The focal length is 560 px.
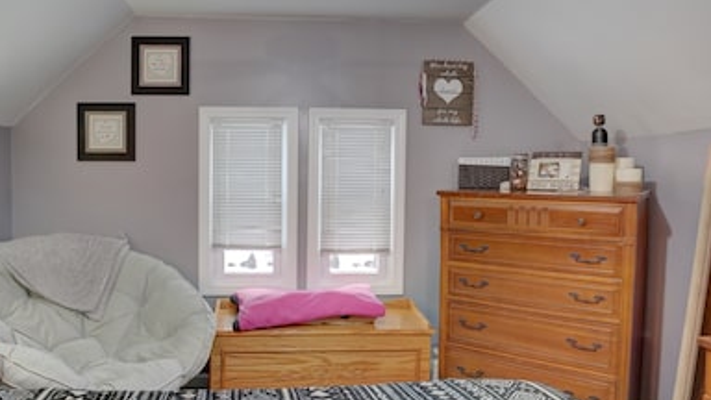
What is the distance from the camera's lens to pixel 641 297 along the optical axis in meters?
3.12

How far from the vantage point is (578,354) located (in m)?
2.83

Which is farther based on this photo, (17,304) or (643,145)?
(643,145)

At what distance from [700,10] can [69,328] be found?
3.11 m

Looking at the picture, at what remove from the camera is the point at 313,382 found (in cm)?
291

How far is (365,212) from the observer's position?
139 inches

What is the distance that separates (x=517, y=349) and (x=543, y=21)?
164cm

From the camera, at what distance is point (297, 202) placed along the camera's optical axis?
11.3ft

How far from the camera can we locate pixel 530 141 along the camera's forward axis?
3.67 meters

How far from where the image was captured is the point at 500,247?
2.97 metres

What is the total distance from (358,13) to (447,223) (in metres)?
1.34

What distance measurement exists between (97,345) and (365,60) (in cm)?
225

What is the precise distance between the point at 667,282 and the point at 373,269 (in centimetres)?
153

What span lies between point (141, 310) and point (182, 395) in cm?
160

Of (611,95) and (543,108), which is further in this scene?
(543,108)

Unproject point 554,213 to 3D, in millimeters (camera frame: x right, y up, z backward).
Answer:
(937, -66, -2850)

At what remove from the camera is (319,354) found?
9.56 feet

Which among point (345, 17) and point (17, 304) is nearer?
point (17, 304)

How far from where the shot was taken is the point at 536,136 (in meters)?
3.67

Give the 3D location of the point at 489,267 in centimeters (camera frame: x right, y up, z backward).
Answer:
(67, -35, -299)

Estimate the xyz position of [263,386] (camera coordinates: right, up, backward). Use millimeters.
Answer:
(-480, -958, -2854)
